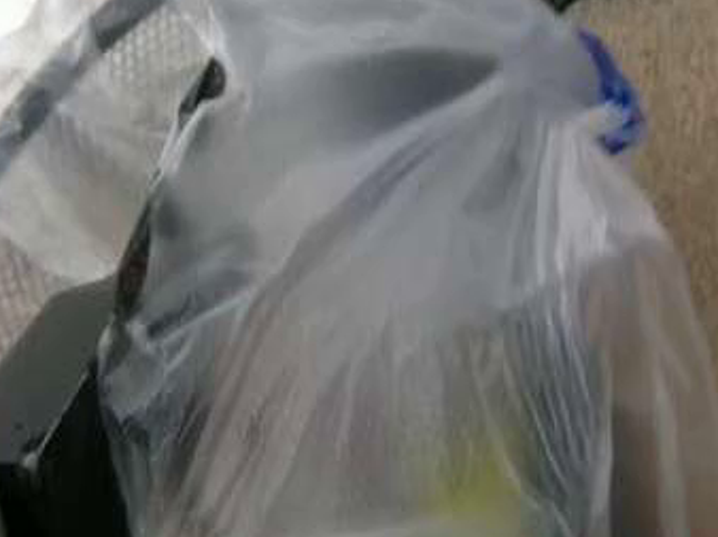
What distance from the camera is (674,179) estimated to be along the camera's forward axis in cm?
37.1

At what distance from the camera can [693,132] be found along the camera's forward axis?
0.373 meters

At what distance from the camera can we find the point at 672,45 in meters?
0.398

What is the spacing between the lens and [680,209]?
363mm

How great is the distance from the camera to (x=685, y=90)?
1.261ft

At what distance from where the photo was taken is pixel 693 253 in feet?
1.157

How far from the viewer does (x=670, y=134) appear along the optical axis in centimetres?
38.1

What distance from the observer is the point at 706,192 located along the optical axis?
0.358 m

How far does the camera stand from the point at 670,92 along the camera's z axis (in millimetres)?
389
